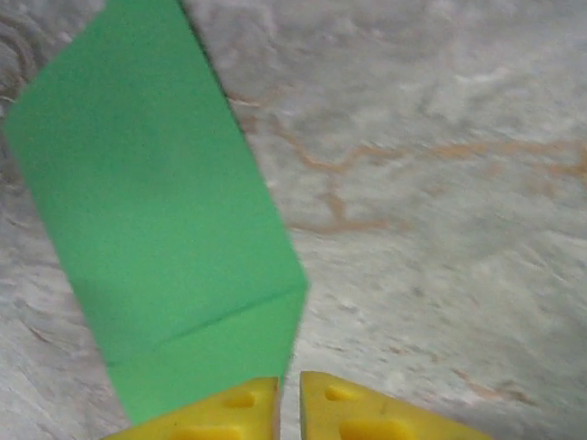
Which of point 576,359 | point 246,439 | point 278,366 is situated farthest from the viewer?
point 278,366

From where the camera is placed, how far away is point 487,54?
0.289 ft

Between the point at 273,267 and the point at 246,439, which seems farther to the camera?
the point at 273,267

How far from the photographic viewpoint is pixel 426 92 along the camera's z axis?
96 mm

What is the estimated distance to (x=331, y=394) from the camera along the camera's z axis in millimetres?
82

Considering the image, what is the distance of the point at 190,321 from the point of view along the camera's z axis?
6.07 inches

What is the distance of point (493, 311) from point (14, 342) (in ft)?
0.825

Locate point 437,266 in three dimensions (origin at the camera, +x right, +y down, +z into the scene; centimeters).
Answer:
(3.1, 1.0, 10.1)

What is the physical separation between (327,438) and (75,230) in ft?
0.516

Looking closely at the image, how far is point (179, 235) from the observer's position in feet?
0.493

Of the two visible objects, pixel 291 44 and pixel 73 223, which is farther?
pixel 73 223

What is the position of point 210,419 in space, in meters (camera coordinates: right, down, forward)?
(-0.013, 0.031, 0.072)

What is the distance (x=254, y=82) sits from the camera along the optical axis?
0.122 meters

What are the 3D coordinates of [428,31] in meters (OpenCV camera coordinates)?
(0.027, -0.038, 0.094)

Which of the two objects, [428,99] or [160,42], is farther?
[160,42]

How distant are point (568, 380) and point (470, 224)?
0.114ft

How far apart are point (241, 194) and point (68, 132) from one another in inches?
3.61

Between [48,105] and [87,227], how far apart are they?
0.171 ft

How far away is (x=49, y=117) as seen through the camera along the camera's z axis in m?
0.186

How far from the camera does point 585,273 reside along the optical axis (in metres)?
0.085

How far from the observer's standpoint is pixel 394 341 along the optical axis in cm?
11.1

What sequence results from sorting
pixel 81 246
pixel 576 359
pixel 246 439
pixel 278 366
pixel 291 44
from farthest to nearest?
pixel 81 246 → pixel 278 366 → pixel 291 44 → pixel 576 359 → pixel 246 439

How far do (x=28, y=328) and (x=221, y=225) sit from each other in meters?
0.160
